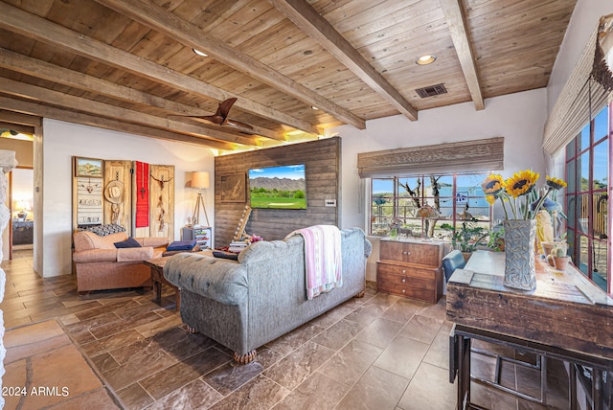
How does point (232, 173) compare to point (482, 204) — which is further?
point (232, 173)

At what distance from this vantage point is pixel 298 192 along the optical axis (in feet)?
17.1

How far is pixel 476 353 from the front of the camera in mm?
2379

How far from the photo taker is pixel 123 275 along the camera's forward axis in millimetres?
3869

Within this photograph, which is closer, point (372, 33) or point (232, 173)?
point (372, 33)

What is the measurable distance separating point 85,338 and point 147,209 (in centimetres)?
356

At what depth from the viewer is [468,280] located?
149cm

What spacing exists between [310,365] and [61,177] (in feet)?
16.9

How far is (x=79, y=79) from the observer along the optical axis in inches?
122

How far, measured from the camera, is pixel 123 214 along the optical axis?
17.6 ft

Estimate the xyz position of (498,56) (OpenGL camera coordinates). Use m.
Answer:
(1.82, 1.41, -2.65)

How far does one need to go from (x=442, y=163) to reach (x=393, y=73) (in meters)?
1.50

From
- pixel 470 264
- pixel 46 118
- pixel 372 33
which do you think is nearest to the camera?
pixel 470 264

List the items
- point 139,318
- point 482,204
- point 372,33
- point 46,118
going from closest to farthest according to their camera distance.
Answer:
point 372,33
point 139,318
point 482,204
point 46,118

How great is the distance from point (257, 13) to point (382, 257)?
326cm

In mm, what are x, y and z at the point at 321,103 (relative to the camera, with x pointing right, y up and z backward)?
(195, 1330, -3684)

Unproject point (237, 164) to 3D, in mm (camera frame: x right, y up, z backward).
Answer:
(-1589, 931, -6402)

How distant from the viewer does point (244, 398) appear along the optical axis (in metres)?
1.83

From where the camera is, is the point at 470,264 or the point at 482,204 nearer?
the point at 470,264

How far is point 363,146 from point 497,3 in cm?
278

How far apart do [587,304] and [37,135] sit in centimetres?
703

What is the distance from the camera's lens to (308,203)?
512 centimetres

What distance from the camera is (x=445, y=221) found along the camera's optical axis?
4016 mm
